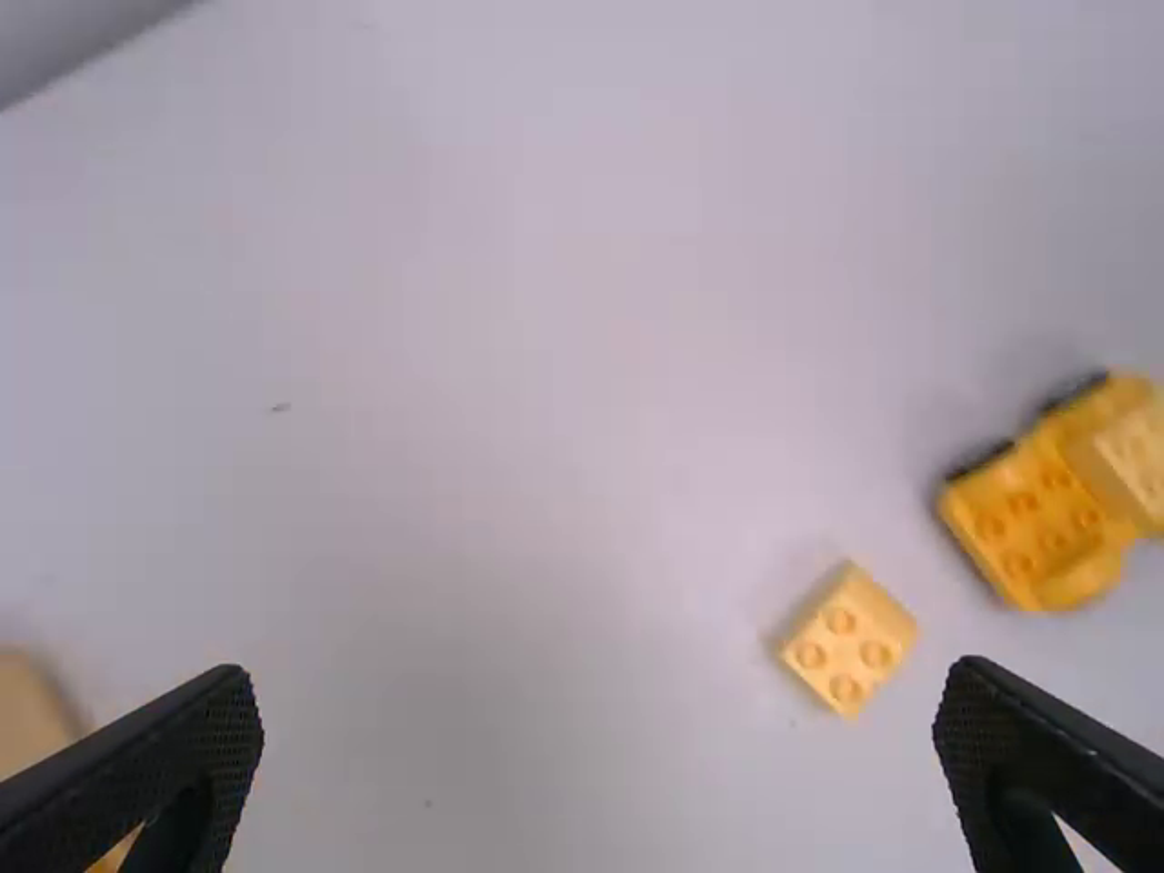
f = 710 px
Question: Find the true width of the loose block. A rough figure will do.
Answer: about 2in

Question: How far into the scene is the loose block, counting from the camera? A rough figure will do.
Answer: about 10in

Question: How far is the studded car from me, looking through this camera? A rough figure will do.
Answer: about 10in

